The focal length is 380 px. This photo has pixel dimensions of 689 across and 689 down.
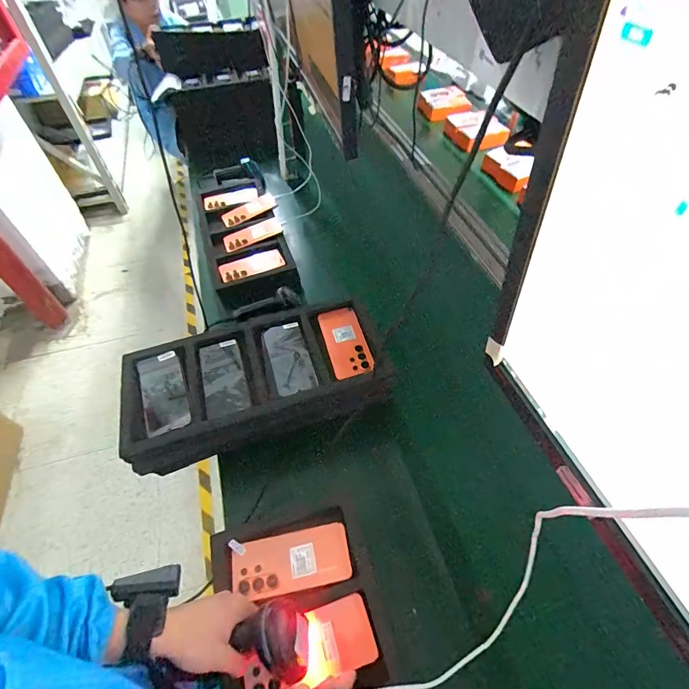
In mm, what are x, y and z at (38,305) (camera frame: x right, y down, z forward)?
(-1422, -184, 1779)

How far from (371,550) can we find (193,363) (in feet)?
1.523

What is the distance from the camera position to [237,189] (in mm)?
1282

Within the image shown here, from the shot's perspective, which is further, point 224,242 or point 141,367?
point 224,242

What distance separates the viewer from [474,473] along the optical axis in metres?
0.596

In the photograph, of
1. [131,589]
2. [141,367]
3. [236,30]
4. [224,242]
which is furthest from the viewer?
[236,30]

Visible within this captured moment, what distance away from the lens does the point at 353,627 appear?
76.5 centimetres

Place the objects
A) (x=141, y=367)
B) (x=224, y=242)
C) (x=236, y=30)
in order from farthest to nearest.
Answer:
(x=236, y=30) > (x=224, y=242) > (x=141, y=367)

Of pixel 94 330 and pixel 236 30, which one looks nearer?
pixel 236 30

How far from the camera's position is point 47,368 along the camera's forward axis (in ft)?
5.657

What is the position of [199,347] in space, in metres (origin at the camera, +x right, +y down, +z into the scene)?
(-0.291, 0.005, 0.766)

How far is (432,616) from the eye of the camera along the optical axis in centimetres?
48.9

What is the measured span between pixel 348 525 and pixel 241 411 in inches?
10.37

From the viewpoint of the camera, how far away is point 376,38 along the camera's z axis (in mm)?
569

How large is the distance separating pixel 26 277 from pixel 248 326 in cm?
152.1

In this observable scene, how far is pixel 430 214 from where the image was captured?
1282 mm

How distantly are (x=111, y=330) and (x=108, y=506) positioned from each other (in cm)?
93.9

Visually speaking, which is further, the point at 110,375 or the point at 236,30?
the point at 110,375

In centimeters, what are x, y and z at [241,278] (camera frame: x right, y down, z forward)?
(-27.5, -17.5, 101.5)

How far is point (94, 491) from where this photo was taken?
4.531ft

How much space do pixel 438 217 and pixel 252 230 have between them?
61.5 centimetres

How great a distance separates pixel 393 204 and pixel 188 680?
1226mm

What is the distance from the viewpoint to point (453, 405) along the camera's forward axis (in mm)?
666
